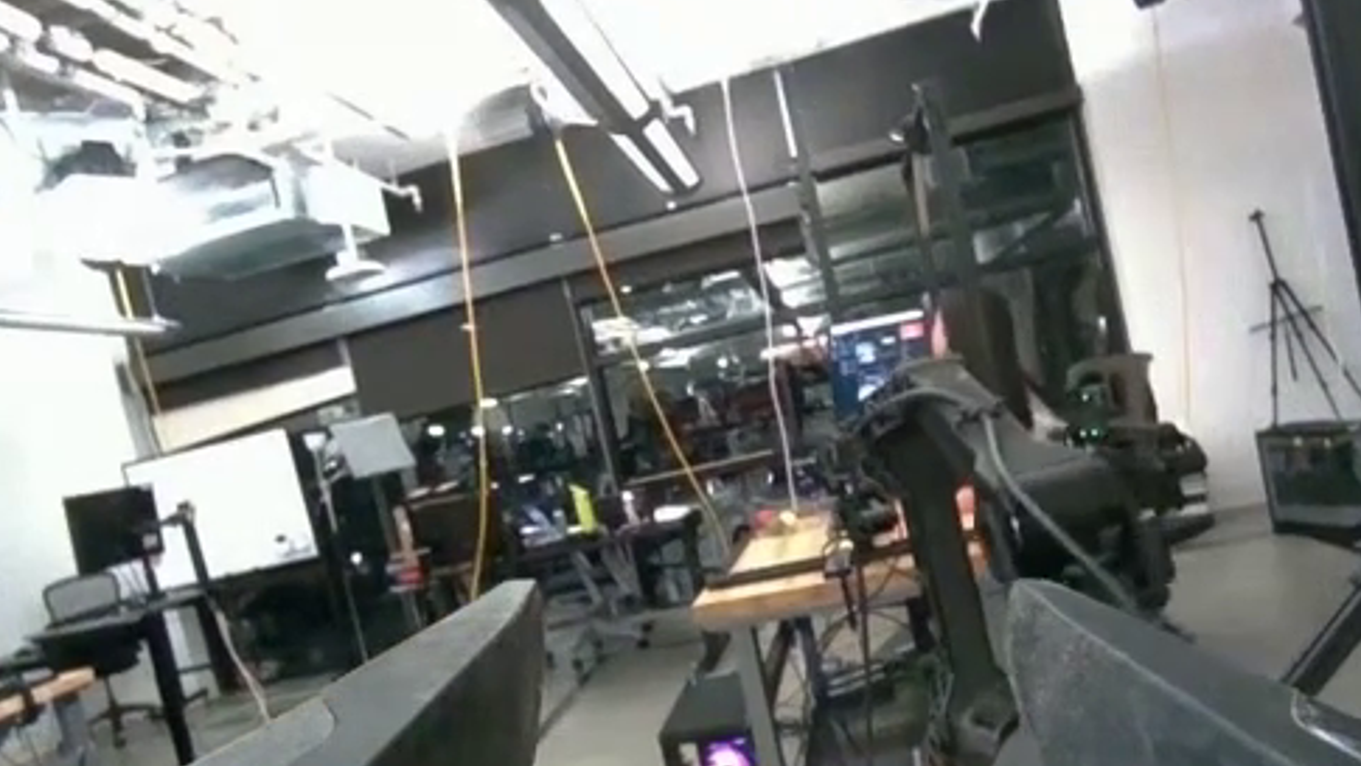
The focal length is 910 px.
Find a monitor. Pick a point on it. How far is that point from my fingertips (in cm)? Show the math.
Where the fingertips would meet: pixel (775, 628), depth ≈ 11.0 cm
Monitor: pixel (110, 517), depth ≈ 344.4 cm
Ahead = object depth - fingertip depth = 344.4 - 11.0 = 333.4 cm
Right of the fingertips ≈ -222.6 cm
Down from the fingertips ≈ 16.5 cm
Straight-line distance = √(ahead² + right² + down²) = √(333.4² + (-222.6)² + 16.5²) = 401.2 cm
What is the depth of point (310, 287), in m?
4.974
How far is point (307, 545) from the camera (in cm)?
471.6
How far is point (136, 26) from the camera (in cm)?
302.5
